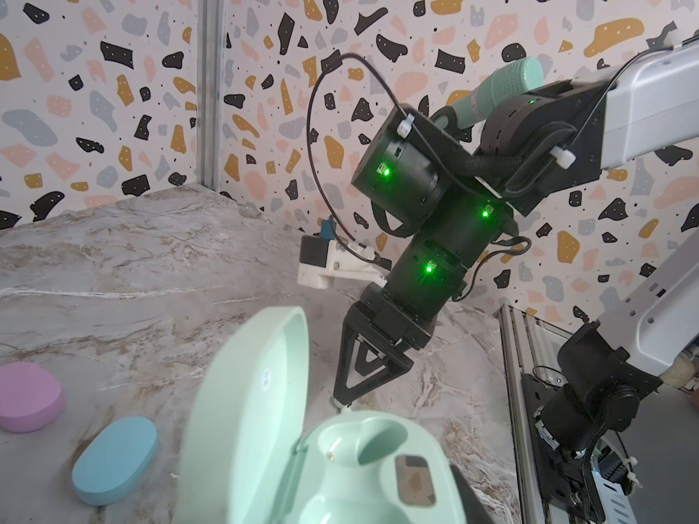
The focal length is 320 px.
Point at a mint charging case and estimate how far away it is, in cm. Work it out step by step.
Position in the image: (344, 500)
Edge pixels: (183, 442), (436, 442)
Apparent size = 436 - 183 = 253 px
Actual size ≈ 5.4 cm
Distance = focal length · actual size / apparent size = 320 · 5.4 / 253 = 6.8 cm
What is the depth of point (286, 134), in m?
0.683
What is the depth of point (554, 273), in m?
0.663
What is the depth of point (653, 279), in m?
0.337
